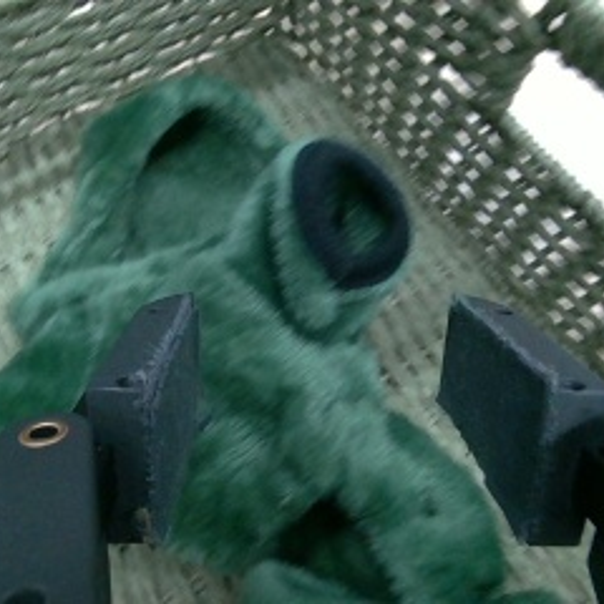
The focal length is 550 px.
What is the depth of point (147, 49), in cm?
26.2
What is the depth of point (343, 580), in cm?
14.8
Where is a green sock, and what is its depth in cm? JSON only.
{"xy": [270, 378], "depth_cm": 15.2}
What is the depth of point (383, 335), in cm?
22.3
